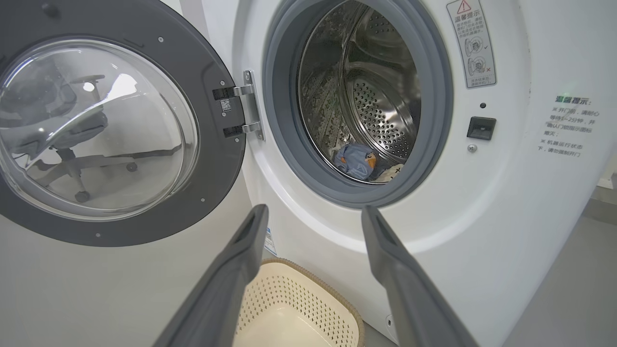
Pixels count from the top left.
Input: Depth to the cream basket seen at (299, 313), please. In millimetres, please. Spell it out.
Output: Five hundred twenty-nine millimetres.
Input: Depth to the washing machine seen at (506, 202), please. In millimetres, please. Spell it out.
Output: Two hundred twenty-two millimetres.
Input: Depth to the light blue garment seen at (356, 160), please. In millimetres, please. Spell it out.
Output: Five hundred twenty-six millimetres.
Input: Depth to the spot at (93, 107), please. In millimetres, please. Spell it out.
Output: Three hundred forty-five millimetres.
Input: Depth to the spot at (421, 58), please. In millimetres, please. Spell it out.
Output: Two hundred forty-one millimetres.
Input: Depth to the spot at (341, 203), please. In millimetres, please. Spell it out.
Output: Four hundred nineteen millimetres.
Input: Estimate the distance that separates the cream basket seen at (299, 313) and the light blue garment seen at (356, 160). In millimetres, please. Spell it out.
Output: Three hundred sixty-eight millimetres.
